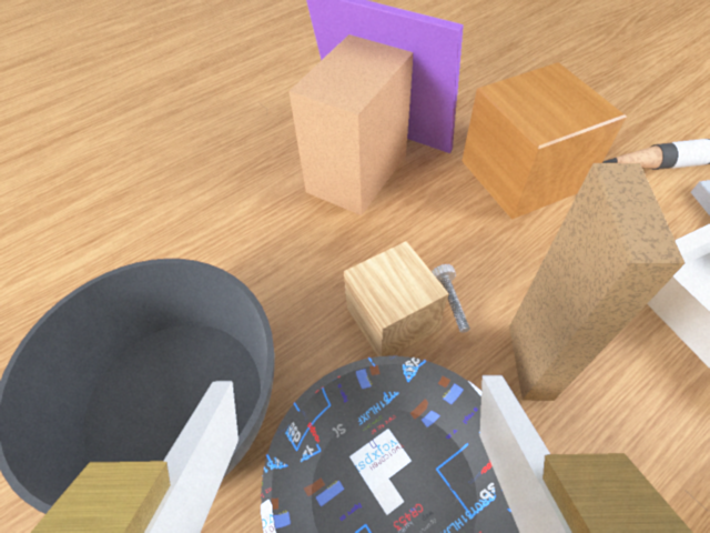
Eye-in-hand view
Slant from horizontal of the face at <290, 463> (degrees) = 60
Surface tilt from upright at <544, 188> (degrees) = 0
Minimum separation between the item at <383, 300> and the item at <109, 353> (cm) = 4.7
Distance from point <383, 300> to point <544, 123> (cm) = 14.3
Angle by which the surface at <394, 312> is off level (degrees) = 0
